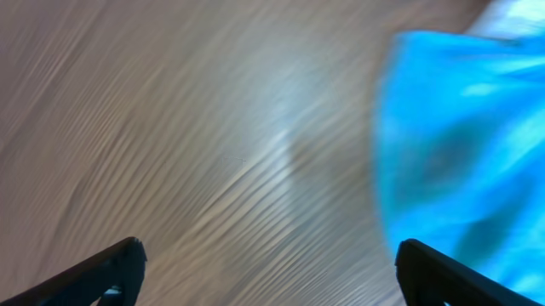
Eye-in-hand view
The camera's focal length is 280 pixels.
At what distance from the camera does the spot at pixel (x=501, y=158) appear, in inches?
roughly 7.7 in
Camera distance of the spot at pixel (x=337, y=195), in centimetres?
roughly 23.0 cm
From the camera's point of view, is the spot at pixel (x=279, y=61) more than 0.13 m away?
yes
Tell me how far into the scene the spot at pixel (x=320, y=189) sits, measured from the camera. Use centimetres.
roughly 23.3 cm
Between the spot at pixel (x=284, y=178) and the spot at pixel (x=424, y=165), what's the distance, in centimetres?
roughly 11.0 cm
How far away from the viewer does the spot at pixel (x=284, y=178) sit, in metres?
roughly 0.239 m
